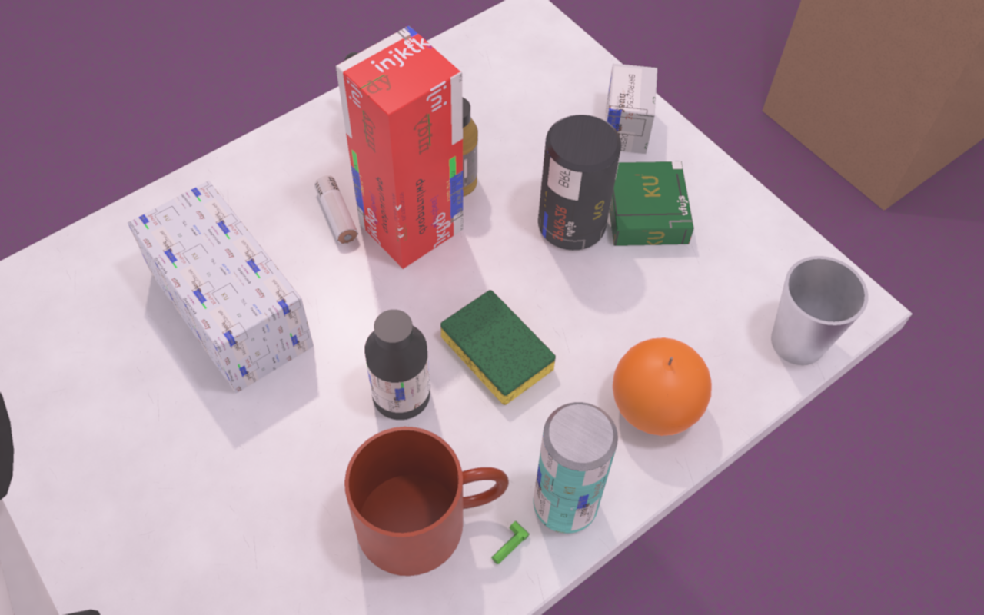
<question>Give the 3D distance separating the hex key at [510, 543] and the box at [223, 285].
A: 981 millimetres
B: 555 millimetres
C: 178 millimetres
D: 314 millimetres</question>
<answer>D</answer>
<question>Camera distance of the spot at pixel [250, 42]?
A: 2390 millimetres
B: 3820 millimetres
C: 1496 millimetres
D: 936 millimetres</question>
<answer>A</answer>
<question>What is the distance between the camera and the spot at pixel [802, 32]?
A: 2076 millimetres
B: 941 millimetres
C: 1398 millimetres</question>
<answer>A</answer>
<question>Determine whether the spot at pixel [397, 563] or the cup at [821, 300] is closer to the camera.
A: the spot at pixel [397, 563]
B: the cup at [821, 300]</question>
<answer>A</answer>
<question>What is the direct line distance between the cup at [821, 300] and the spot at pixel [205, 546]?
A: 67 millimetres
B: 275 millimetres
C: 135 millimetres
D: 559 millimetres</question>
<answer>D</answer>
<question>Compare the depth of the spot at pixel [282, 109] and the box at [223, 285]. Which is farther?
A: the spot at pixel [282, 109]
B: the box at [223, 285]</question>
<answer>A</answer>
